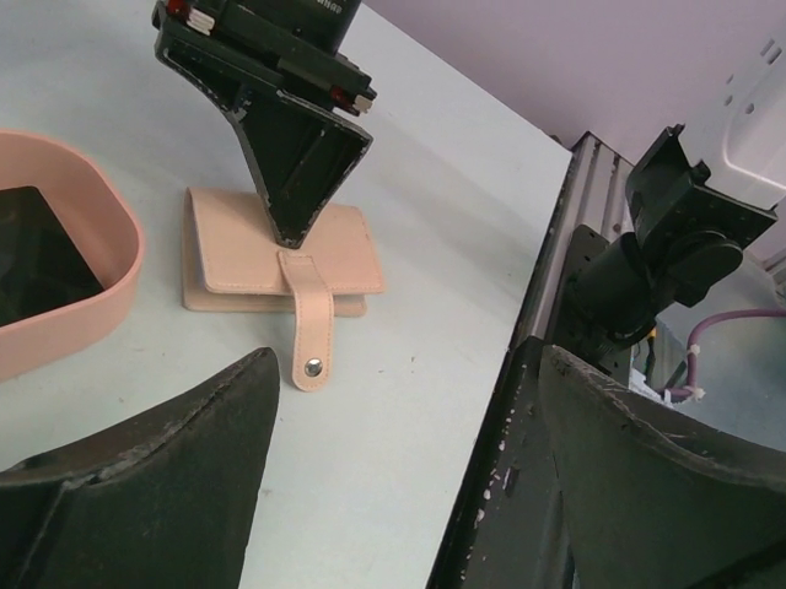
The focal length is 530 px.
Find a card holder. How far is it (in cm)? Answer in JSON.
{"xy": [247, 276], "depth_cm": 27.2}
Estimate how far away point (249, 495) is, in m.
0.123
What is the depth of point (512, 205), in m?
0.479
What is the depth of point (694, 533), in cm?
6.8
